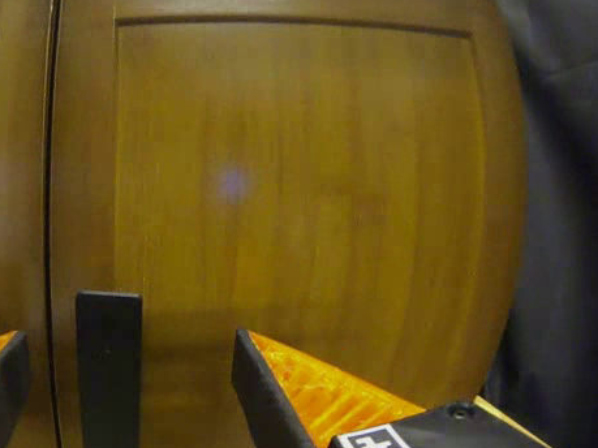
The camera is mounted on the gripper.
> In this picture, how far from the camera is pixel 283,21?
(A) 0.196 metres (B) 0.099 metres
A
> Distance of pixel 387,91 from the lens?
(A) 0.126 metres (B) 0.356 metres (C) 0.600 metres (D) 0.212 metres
D
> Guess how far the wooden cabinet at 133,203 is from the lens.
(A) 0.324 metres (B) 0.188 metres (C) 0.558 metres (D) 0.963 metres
B
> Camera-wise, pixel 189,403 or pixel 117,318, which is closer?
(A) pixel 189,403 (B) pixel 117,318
B
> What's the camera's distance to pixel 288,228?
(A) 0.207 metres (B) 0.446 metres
A
